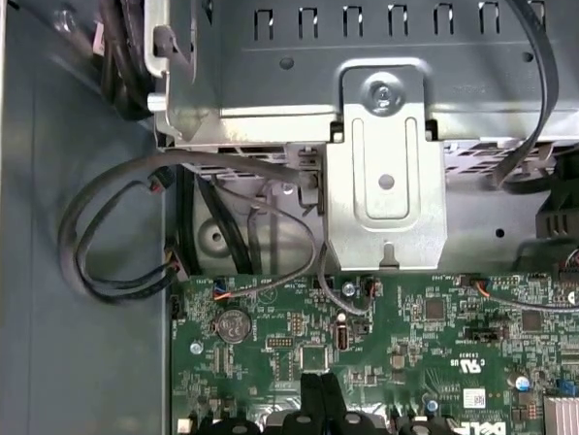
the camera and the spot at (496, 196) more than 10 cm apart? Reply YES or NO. YES
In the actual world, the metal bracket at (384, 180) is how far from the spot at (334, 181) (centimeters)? approximately 2.0 cm
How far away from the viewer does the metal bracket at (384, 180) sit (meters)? approximately 0.157 m
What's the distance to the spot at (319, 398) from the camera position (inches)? approximately 5.1 in
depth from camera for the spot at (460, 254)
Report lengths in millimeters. approximately 248 mm
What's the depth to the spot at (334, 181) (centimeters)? approximately 15.8 cm
